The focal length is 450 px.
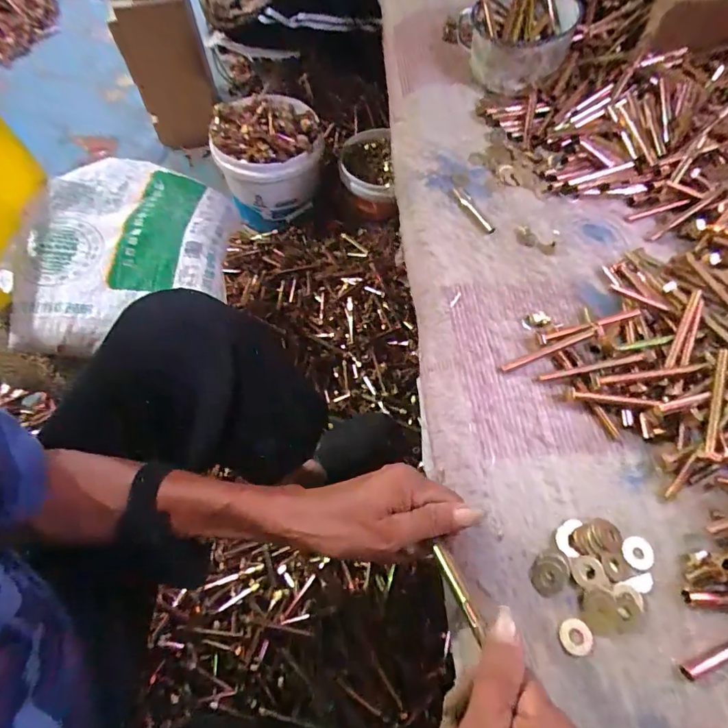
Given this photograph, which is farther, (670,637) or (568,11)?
(568,11)

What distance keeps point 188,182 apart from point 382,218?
469mm

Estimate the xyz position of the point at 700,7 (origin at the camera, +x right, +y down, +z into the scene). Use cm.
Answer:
(46.6, -49.3, 62.3)

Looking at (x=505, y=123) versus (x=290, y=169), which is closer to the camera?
(x=505, y=123)

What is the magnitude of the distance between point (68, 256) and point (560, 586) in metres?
0.831

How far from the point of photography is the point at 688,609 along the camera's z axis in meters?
0.355

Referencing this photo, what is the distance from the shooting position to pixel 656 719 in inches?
12.76

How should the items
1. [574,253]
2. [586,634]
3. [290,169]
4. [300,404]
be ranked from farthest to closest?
[290,169] → [300,404] → [574,253] → [586,634]

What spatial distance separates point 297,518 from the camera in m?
0.321

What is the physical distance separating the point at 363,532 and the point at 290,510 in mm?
57

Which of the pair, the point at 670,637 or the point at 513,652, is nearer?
the point at 513,652

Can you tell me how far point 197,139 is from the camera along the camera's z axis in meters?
1.421

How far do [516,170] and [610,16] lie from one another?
0.325 meters

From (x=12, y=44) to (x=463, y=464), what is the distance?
2.516m

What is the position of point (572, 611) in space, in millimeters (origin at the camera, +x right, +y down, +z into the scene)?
(163, 194, 352)

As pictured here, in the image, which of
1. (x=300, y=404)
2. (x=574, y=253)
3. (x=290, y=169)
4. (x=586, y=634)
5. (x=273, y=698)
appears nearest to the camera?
(x=586, y=634)

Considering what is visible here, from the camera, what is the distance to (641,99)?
1.993ft

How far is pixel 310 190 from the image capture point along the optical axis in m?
1.104

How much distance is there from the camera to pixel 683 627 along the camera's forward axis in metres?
0.348

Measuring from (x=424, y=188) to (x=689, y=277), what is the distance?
1.099 ft

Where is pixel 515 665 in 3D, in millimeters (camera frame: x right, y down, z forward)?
(83, 165, 246)

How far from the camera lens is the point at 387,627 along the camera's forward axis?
65.3cm

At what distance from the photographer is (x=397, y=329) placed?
953mm
